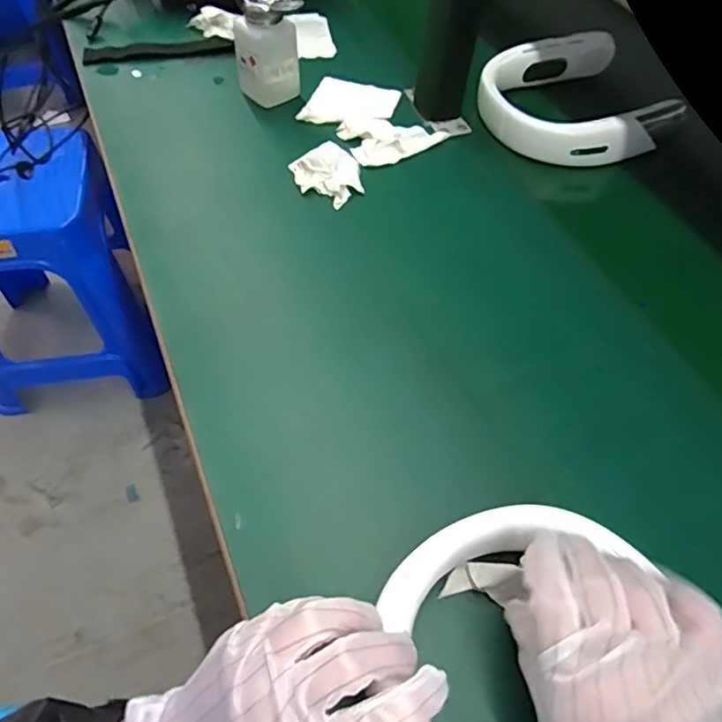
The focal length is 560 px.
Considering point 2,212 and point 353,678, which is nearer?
point 353,678

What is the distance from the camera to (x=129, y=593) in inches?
40.38

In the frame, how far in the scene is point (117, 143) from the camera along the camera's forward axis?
60.8 centimetres

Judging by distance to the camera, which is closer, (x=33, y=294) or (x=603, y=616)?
(x=603, y=616)

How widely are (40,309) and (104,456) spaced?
491 mm

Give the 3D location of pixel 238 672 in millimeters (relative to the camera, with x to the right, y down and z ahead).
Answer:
(-57, 146, 263)

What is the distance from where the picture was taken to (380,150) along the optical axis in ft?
1.951

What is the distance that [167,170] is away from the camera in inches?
23.19

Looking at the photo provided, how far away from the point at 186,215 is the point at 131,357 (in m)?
0.704

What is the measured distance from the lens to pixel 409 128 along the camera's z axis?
618 mm

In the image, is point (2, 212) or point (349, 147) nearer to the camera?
point (349, 147)

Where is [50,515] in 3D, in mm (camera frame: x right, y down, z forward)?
(-614, 307, 1111)

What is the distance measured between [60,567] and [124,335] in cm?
45.4

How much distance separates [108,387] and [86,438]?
0.392 feet

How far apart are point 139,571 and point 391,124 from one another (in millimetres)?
902

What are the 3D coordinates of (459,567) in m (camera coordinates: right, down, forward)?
(0.062, 0.131, 0.355)

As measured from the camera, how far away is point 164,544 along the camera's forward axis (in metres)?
1.092

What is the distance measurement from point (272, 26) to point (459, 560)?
0.554 metres

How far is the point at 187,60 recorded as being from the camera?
700mm

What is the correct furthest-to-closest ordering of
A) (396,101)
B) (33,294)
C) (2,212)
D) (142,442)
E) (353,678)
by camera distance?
1. (33,294)
2. (142,442)
3. (2,212)
4. (396,101)
5. (353,678)

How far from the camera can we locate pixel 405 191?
599 mm

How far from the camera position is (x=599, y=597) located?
0.262m

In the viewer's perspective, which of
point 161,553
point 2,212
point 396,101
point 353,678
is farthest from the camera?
point 161,553
